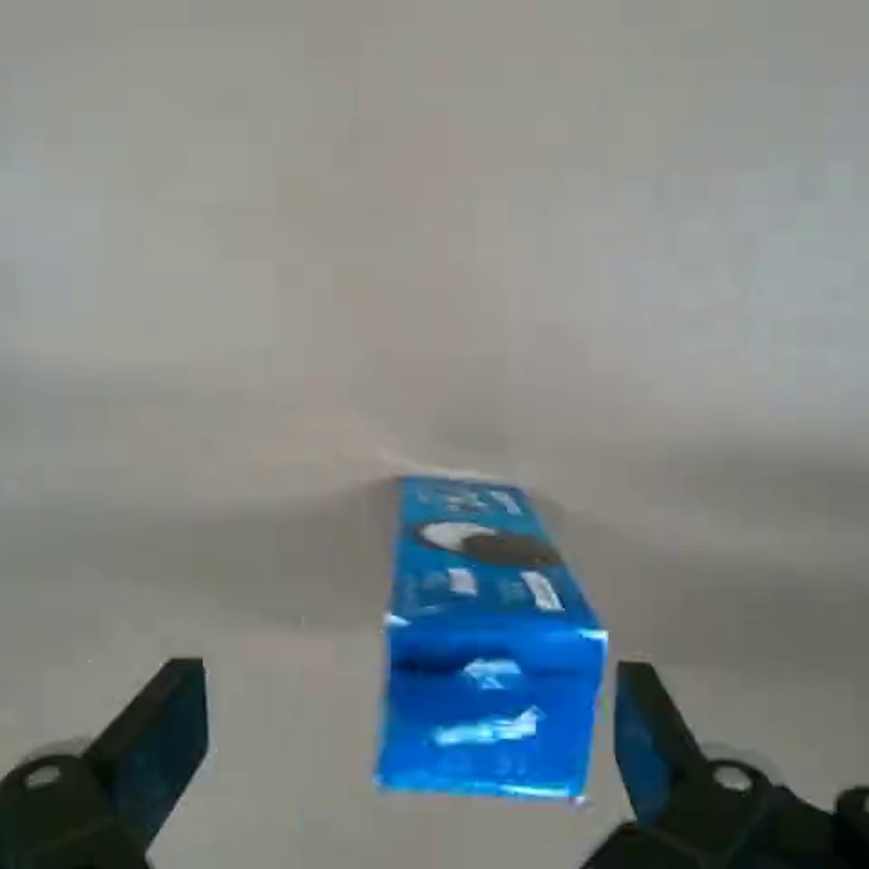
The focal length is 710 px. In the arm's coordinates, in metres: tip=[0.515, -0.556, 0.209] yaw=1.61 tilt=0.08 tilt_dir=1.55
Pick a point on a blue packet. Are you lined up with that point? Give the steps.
Blue packet: at (495, 638)
Spot straight below the gripper: (413, 616)
Offset right in the picture ≈ 0.021 m
Offset up in the picture ≈ -0.003 m
Picture right, in the arm's axes = (cos(yaw), sin(yaw)) = (cos(1.61), sin(1.61)) = (-0.039, 0.999)
Picture up, in the arm's axes = (-sin(yaw), cos(yaw)) = (-0.999, -0.039)
Move = offset right * picture right + offset up * picture up = 0.021 * (-0.039, 0.999) + (-0.003) * (-0.999, -0.039) = (0.002, 0.021) m
New position = tip + move = (0.515, -0.556) + (0.002, 0.021) = (0.517, -0.535) m
Length of the move = sqrt(0.002^2 + 0.021^2) = 0.021 m
Lined up (within 0.02 m)? 0.021 >= 0.02, so no
